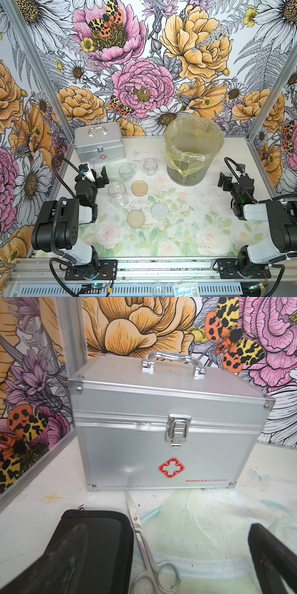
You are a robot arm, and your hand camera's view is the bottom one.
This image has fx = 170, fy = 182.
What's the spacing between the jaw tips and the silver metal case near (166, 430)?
12.8 cm from the fingertips.
